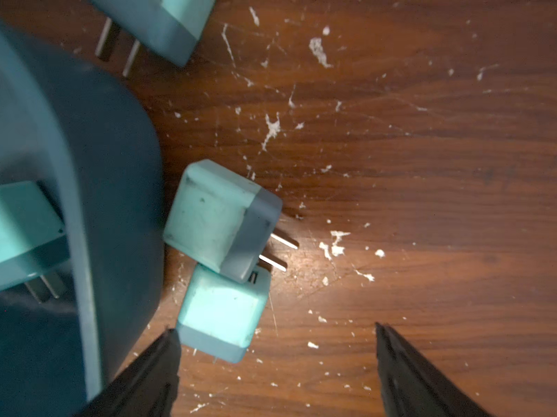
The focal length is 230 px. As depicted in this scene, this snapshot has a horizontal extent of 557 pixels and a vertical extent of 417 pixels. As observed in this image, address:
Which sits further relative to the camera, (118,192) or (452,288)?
(452,288)

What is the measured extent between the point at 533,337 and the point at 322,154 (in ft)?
0.542

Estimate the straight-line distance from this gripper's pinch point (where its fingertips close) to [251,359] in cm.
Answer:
8.4

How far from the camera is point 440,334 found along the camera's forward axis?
0.151m

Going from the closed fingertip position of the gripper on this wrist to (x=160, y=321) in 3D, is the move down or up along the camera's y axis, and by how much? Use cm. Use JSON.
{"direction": "down", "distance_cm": 2.1}

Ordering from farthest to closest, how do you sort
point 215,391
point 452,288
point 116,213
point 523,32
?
1. point 215,391
2. point 452,288
3. point 523,32
4. point 116,213

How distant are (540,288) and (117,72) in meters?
0.253

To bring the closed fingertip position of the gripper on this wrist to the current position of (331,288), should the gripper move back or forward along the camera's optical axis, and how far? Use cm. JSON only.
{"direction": "forward", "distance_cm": 5.0}

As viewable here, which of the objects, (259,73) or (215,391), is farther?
(215,391)

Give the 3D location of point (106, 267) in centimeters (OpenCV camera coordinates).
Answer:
(-5.5, 1.8, 7.1)

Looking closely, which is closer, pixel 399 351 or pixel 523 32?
pixel 399 351

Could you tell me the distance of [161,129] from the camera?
0.397 ft

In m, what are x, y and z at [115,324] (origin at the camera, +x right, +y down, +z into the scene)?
(-0.058, 0.038, 0.080)

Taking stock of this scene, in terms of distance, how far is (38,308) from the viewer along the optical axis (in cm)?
14.2

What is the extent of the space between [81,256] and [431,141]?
0.148 meters

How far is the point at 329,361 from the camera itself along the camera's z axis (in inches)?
6.27

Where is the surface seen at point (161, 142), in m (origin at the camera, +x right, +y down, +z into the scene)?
(-0.063, -0.033, 0.122)

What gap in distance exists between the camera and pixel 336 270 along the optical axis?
0.461 feet

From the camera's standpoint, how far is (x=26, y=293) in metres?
0.141

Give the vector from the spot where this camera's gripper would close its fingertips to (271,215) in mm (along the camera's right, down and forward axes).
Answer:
(-3, -48, 9)

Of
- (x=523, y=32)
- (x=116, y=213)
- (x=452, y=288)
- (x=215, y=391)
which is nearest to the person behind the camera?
(x=116, y=213)

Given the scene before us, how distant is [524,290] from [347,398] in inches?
4.94

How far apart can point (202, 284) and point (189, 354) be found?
84mm

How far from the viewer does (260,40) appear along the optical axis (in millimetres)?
110

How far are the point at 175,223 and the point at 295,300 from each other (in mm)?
86

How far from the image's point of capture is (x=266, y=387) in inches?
6.60

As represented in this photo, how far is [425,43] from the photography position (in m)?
0.108
